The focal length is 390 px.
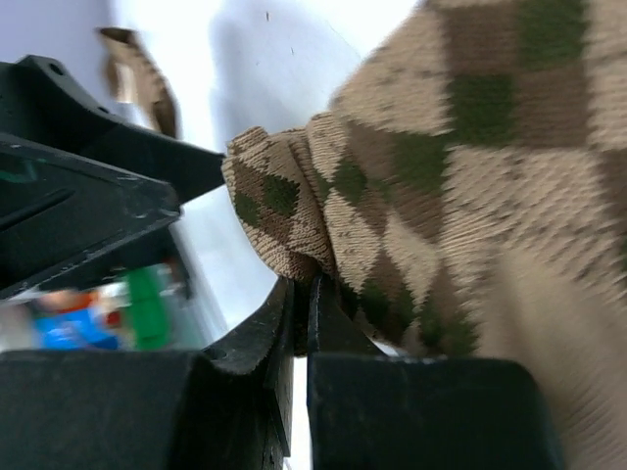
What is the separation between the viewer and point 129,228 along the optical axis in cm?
13.2

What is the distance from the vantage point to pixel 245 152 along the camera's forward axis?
130mm

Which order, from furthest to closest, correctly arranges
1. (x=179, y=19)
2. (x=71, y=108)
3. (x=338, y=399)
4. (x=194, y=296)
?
(x=194, y=296)
(x=179, y=19)
(x=71, y=108)
(x=338, y=399)

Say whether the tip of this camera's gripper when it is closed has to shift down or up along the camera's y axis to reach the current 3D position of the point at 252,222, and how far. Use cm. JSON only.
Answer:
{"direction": "up", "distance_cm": 2.2}

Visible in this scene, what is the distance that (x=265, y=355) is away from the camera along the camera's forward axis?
7.2 cm

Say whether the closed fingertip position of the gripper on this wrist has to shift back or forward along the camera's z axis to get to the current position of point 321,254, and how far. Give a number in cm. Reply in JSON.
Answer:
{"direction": "back", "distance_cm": 2.2}

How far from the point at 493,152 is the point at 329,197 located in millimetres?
55

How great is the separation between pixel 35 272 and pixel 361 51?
132 millimetres

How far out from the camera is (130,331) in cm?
78.1

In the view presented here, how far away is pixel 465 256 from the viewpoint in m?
0.077

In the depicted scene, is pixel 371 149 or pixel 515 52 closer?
pixel 515 52

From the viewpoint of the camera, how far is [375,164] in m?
0.092

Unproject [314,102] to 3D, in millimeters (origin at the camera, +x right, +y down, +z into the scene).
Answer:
(-2, -45, 134)

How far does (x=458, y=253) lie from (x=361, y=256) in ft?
0.118

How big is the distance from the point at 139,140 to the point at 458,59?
175mm

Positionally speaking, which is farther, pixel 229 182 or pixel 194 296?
pixel 194 296

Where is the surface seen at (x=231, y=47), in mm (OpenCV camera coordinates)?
(-43, -90, 185)

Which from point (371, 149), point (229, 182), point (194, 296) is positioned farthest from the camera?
point (194, 296)

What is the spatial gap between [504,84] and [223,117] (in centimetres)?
18.4

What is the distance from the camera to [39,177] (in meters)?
0.128

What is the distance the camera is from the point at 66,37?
563 millimetres

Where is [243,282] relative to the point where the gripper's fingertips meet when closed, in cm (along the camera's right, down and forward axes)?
(-4.9, 1.6, 12.1)

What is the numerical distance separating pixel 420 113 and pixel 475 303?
4.0cm

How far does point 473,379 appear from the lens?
0.105 ft

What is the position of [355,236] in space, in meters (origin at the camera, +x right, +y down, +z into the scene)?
(0.010, 0.001, 0.111)

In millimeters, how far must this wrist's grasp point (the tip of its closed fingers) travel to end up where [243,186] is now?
44
